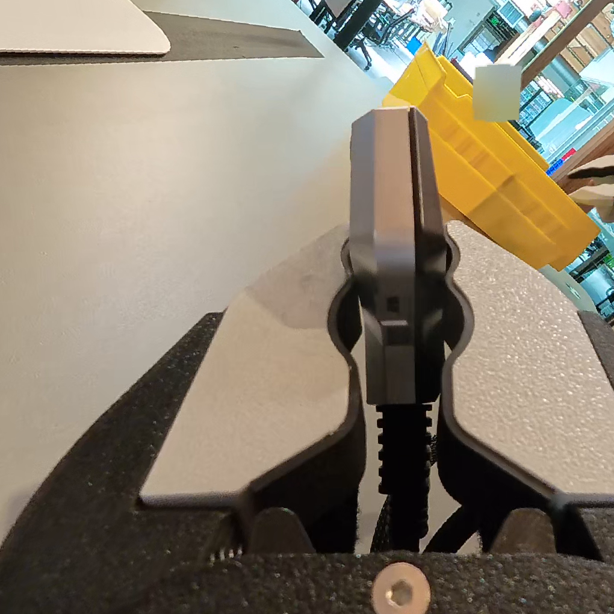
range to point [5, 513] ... 13.4 centimeters
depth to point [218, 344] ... 9.2 centimeters
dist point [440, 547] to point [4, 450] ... 15.7 centimeters
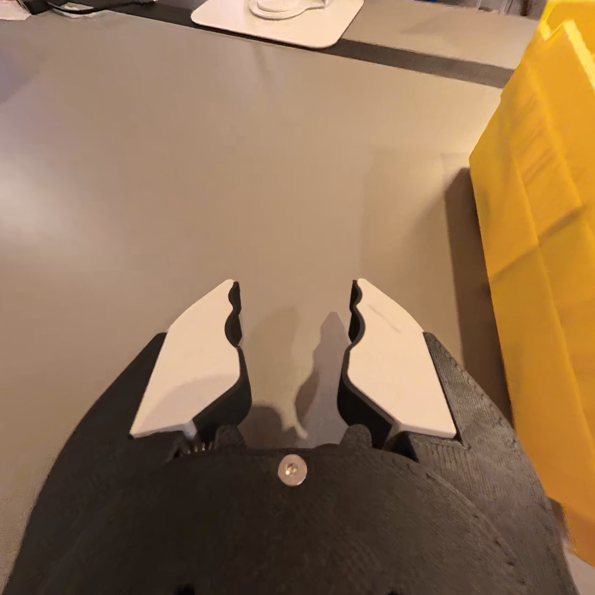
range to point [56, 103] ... 29.5 centimeters
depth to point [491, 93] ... 28.9 centimeters
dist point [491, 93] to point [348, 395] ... 40.1 centimeters
